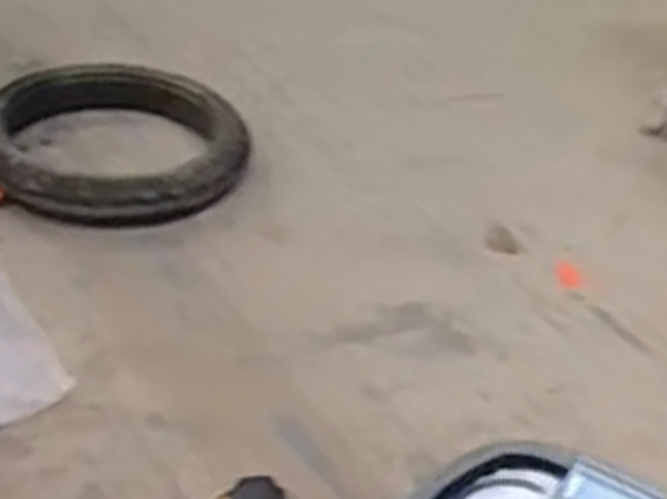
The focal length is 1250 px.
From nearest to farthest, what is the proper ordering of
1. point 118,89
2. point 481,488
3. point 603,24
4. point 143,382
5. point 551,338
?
point 481,488, point 143,382, point 551,338, point 118,89, point 603,24

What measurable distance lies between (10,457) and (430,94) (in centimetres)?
102.9

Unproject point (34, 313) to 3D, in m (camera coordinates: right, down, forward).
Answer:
(-0.319, 0.068, 1.313)

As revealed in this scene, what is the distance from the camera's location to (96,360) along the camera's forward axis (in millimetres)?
1291

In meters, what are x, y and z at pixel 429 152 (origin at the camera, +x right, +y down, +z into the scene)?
(0.133, -0.136, 1.758)

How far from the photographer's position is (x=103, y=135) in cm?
170.5

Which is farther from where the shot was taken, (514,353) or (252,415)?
(514,353)

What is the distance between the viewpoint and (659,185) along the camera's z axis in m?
1.765

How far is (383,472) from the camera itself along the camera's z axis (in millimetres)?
1212

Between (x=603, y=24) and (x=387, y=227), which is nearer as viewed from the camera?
(x=387, y=227)

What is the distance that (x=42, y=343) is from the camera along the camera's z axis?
1.282 meters

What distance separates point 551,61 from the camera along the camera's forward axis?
7.149 ft

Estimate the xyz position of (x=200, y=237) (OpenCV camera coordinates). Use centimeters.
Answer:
(-15.8, -1.4, 147.3)

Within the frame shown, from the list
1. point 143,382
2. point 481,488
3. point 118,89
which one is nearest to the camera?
point 481,488

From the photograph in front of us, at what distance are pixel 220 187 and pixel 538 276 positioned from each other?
402 mm

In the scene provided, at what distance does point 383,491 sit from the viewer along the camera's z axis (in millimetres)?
1190

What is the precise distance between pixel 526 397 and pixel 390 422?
0.156 metres

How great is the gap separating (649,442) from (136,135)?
826 mm

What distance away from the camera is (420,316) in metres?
1.425

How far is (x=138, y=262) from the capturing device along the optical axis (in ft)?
4.621

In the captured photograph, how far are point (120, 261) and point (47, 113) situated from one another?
13.22 inches

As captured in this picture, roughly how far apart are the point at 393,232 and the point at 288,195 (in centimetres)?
14.5

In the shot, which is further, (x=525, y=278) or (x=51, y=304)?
(x=525, y=278)
